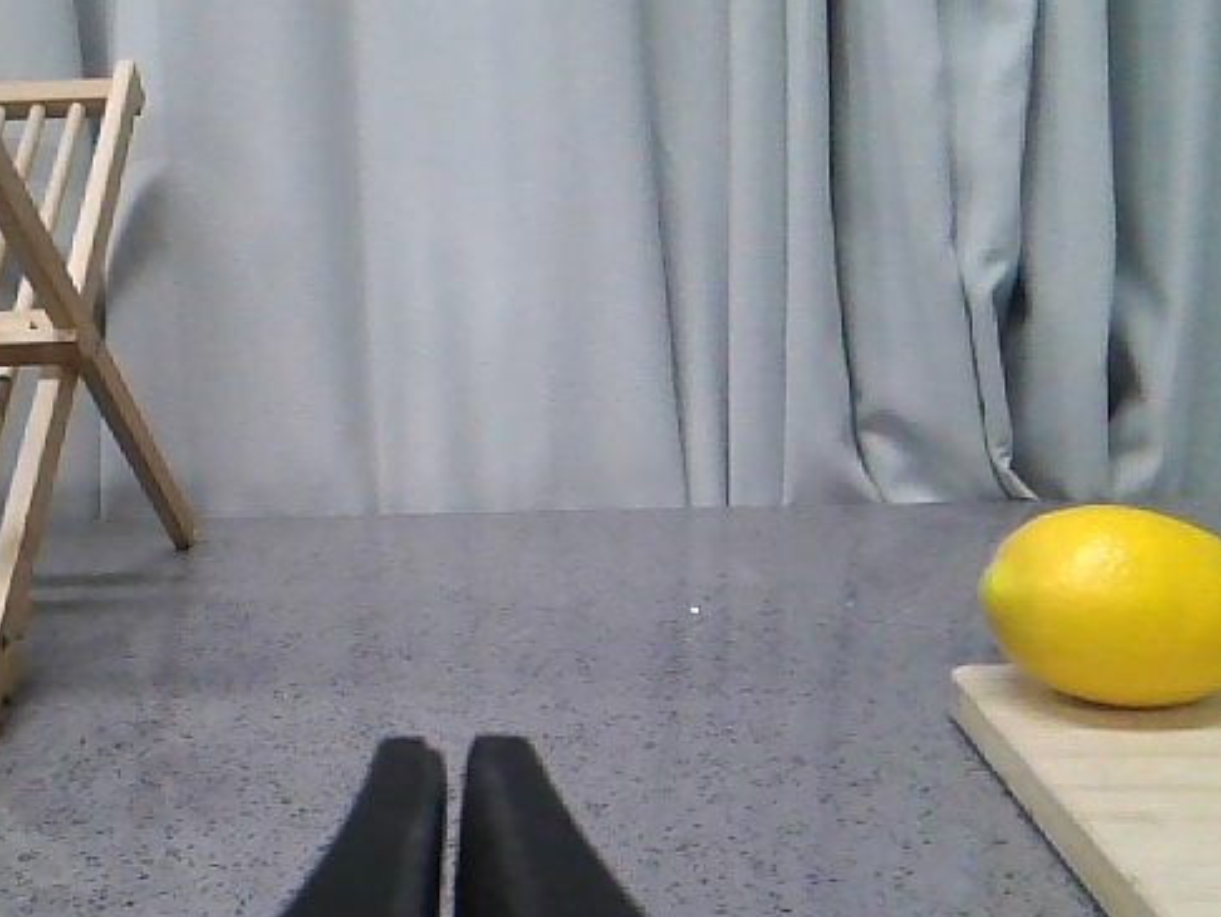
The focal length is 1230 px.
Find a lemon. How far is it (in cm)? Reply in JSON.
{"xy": [1121, 604], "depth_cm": 37.9}
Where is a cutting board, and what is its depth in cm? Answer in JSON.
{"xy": [1144, 797], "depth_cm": 34.9}
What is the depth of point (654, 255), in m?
0.756
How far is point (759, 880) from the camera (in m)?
0.349
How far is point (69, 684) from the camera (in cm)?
52.3
